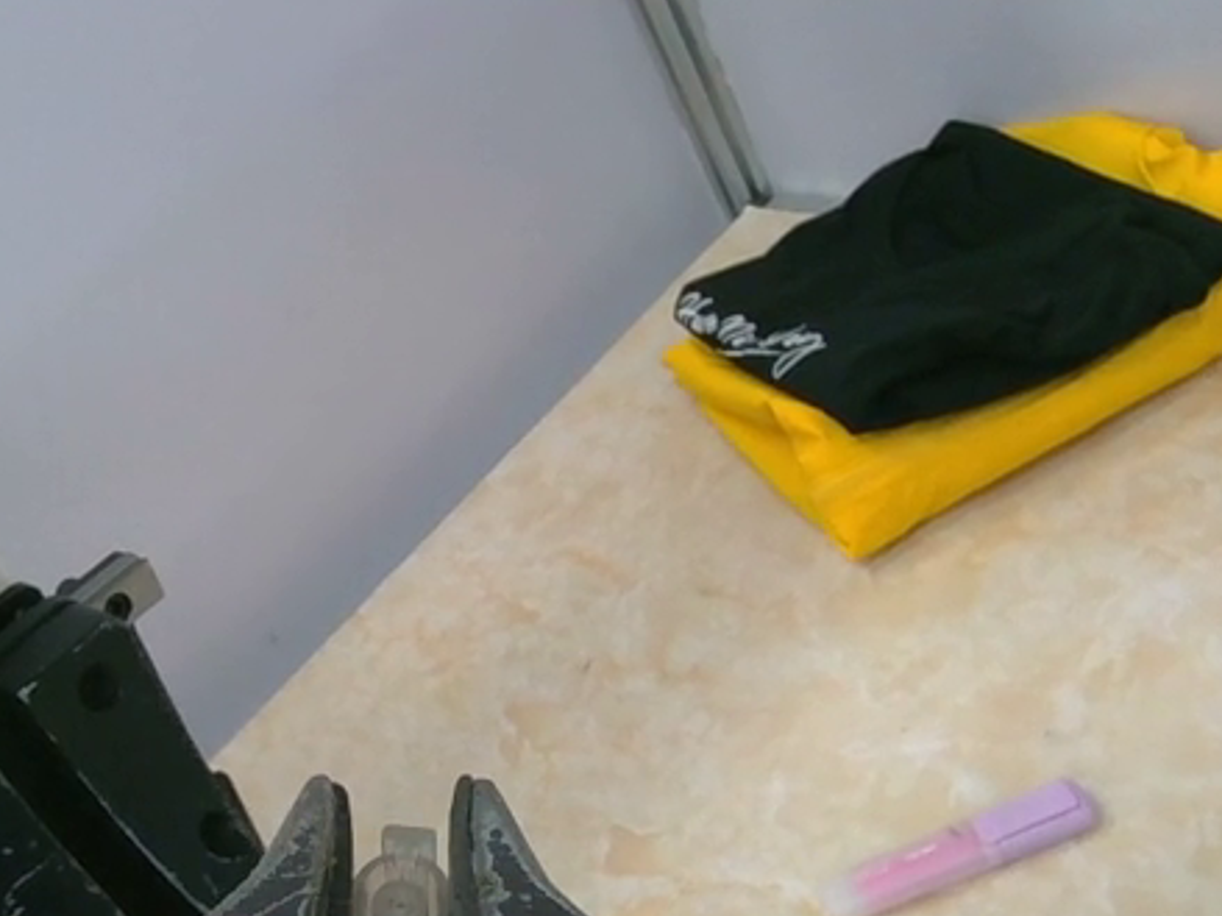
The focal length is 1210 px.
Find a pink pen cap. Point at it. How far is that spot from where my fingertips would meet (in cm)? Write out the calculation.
Where the fingertips would meet: at (413, 804), depth ≈ 14.9 cm
Pink pen cap: at (1056, 811), depth ≈ 49.2 cm
Ahead = object depth - fingertip depth = 49.2 - 14.9 = 34.3 cm
Right of the fingertips ≈ 25.5 cm
Down from the fingertips ≈ 5.1 cm
Distance = sqrt(ahead^2 + right^2 + down^2) = sqrt(34.3^2 + 25.5^2 + 5.1^2) = 43.0 cm
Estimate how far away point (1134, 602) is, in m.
0.548
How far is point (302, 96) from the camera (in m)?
0.766
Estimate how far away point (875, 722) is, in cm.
58.1
